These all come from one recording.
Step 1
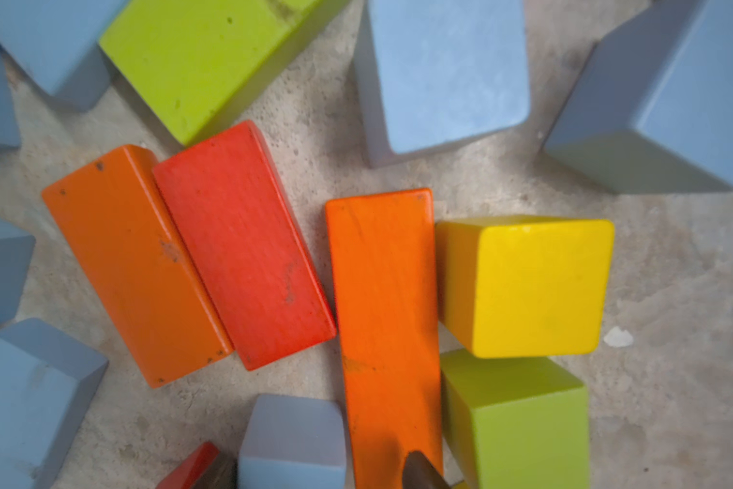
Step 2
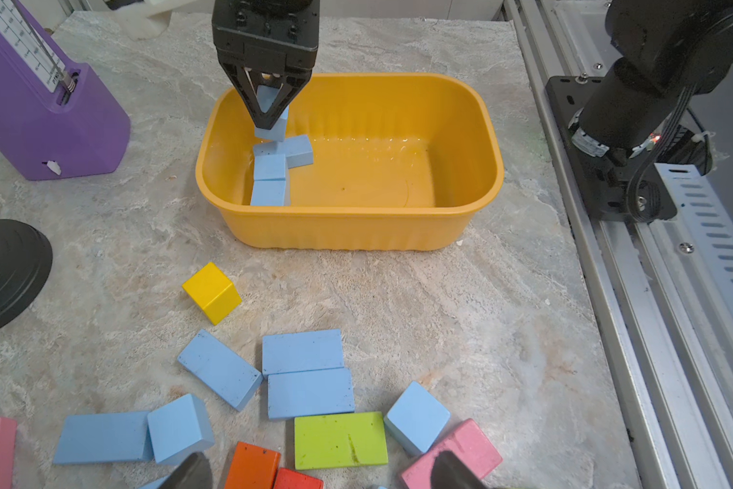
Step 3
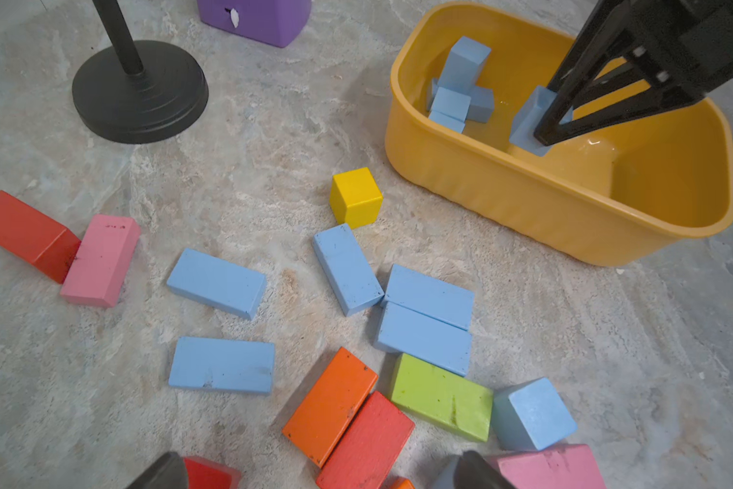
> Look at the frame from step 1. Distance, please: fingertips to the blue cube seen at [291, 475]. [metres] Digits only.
0.012
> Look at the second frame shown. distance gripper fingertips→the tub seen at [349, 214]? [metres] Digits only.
0.162
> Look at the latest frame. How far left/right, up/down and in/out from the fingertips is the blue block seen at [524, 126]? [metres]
0.148 right; 0.072 up; 0.196 forward
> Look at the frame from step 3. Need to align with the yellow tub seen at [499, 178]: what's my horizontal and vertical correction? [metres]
0.120 right; 0.043 up
